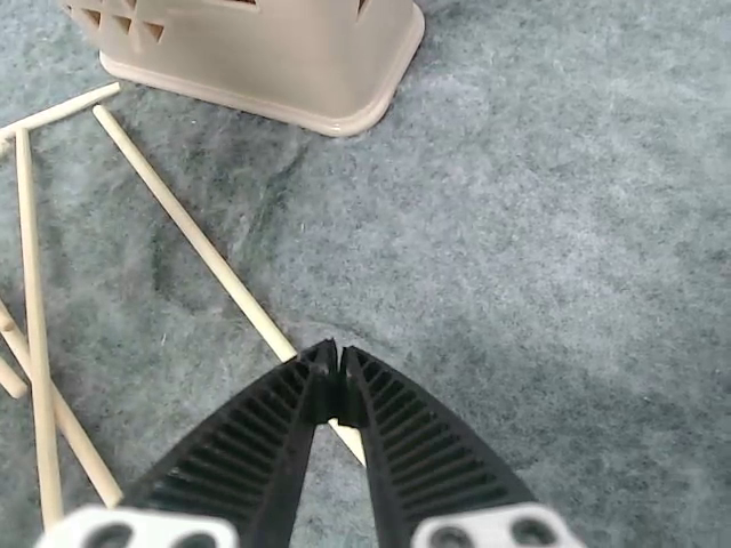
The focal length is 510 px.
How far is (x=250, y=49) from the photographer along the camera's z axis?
0.179 meters

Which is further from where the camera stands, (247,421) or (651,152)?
(651,152)

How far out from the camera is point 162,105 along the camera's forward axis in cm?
22.5

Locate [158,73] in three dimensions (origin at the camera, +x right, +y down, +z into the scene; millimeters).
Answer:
(-94, -87, 223)

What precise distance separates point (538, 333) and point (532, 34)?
0.122 metres

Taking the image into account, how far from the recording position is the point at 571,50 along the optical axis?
20.0cm

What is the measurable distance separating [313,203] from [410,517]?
0.134 metres

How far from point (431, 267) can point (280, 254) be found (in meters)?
0.055

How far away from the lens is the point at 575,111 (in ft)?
0.623

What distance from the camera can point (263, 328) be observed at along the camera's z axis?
17.7 centimetres

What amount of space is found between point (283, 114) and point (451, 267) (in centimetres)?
9.3

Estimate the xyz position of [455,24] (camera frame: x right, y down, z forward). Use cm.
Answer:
(3.2, -10.4, 21.4)

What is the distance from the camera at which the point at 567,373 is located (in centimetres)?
15.7

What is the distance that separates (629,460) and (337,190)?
0.130 metres

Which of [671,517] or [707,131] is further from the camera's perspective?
[707,131]

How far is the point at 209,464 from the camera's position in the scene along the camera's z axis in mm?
87

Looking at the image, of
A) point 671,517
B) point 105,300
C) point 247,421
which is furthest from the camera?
point 105,300

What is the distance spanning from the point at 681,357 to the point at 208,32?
186 mm

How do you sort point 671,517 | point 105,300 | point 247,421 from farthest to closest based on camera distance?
1. point 105,300
2. point 671,517
3. point 247,421

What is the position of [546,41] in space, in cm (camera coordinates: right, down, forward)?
(6.7, -9.2, 20.3)

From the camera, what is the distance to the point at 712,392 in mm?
148

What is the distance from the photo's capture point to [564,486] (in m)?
0.146

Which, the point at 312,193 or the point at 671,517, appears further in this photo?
the point at 312,193
